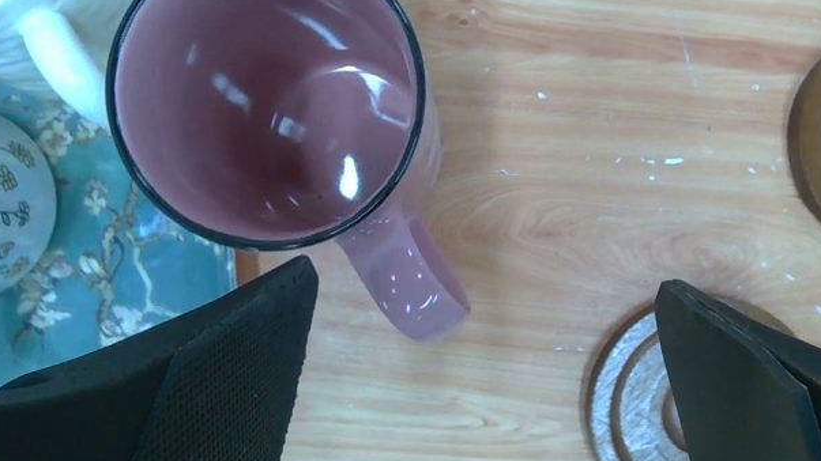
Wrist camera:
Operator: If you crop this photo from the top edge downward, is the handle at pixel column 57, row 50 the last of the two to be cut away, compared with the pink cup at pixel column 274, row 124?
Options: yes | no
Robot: no
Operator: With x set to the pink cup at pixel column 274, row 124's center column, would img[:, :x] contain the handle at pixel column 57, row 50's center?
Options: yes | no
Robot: yes
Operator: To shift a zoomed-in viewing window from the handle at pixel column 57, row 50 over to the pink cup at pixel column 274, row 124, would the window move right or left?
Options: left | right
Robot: right
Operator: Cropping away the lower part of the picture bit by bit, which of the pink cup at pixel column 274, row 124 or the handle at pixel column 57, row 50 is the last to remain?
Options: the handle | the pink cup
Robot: the handle
